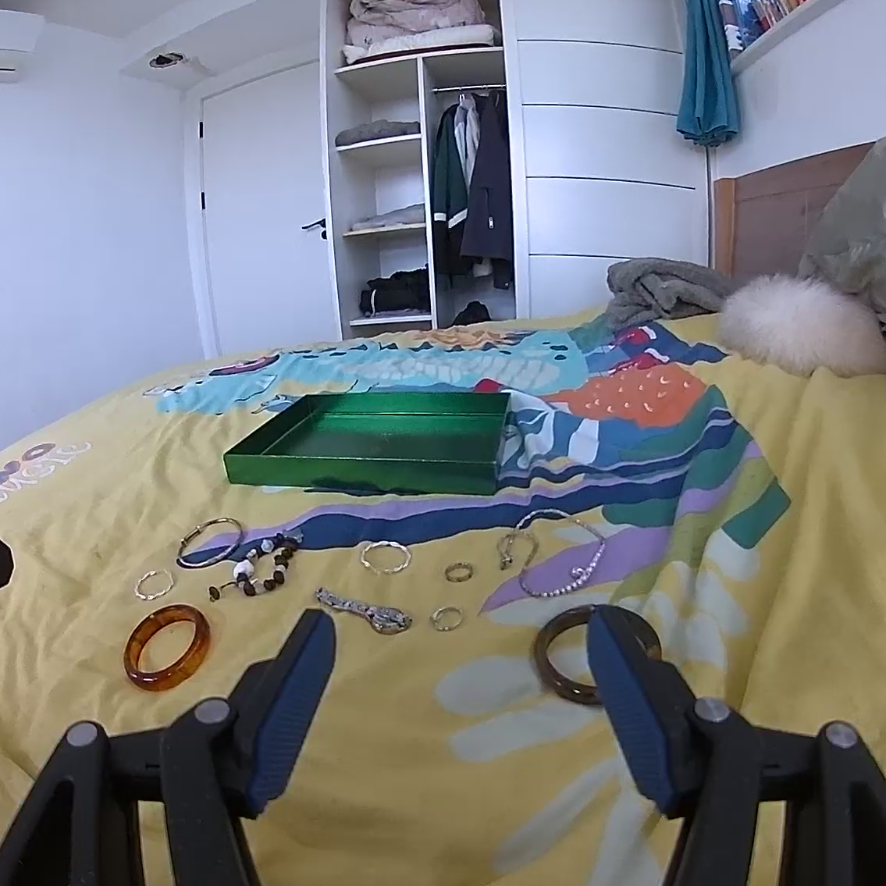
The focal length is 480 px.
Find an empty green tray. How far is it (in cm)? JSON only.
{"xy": [362, 470], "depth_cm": 46.6}
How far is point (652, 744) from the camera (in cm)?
6.9
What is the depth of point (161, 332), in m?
2.15
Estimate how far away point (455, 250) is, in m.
1.69
